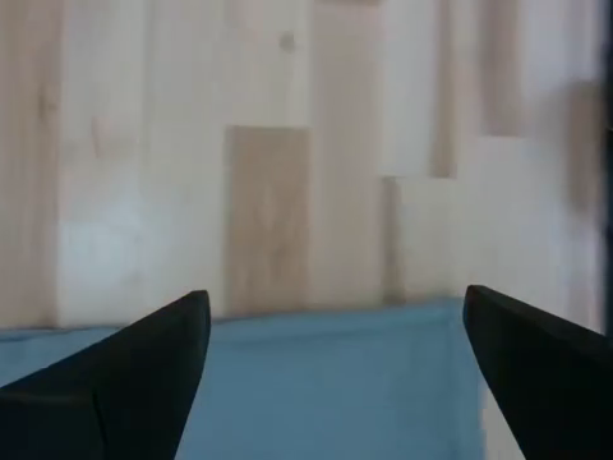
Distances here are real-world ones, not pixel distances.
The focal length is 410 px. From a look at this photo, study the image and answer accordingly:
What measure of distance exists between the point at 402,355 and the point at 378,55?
16.7 centimetres

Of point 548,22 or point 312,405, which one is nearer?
point 312,405

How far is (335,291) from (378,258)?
3.1 cm

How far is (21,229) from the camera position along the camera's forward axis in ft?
0.686

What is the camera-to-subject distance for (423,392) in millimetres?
226

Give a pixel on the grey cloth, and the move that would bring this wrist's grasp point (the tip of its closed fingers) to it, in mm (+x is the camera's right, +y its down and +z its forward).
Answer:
(270,385), offset (-27, 62, 107)

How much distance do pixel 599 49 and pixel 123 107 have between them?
0.916 feet

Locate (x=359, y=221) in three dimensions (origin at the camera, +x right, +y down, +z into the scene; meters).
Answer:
(0.029, -0.005, 0.233)

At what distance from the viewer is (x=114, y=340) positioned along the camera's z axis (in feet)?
0.243

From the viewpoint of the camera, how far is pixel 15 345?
0.668 feet

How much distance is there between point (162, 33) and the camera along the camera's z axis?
0.716ft

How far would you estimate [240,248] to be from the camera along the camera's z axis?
22.4cm

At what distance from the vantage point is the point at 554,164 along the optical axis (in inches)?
9.78

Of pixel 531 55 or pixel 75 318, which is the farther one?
pixel 531 55

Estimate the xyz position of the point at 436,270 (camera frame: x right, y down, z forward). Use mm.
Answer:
(74, 23, 239)

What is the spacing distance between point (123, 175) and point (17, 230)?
0.061 m

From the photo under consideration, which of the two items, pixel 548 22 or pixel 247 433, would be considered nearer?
pixel 247 433

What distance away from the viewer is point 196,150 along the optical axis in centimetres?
22.1
